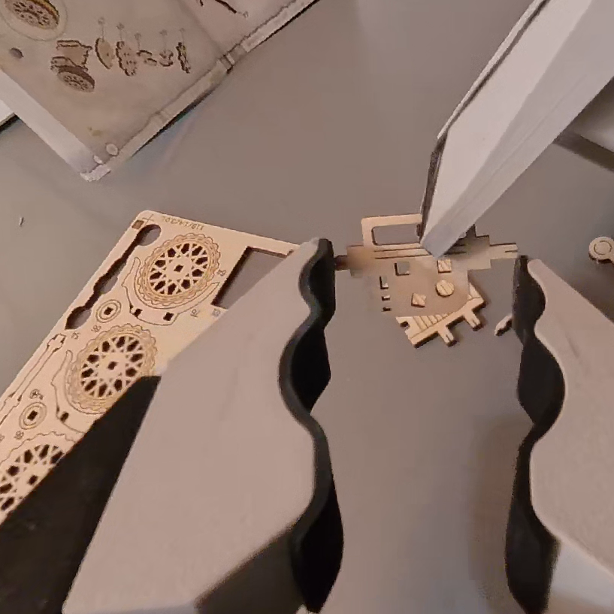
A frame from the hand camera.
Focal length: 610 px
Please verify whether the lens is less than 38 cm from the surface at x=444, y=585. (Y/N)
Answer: Y
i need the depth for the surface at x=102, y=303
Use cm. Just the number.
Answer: 25.7
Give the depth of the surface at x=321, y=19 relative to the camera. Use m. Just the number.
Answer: 0.316
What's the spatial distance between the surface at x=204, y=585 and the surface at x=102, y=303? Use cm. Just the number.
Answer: 20.2
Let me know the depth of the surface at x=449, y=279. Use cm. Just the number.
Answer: 13.7
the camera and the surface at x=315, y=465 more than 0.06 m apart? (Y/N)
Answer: Y
